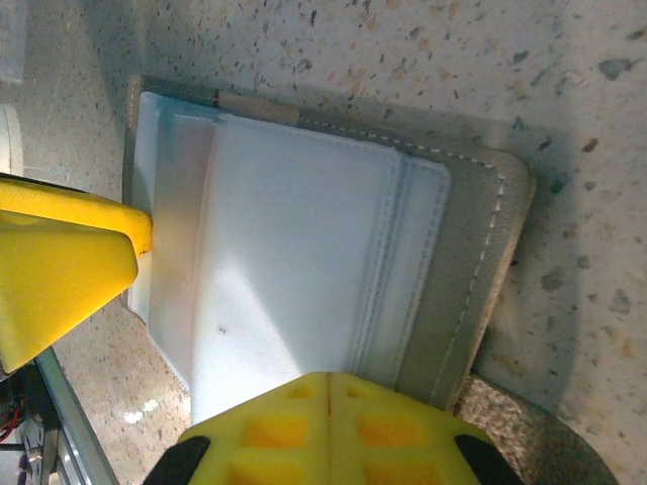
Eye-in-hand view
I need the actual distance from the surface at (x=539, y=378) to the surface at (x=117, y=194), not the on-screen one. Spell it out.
Twenty centimetres.
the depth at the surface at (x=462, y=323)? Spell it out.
Seven centimetres.
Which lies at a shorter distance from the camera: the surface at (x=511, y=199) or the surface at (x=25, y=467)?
The surface at (x=511, y=199).
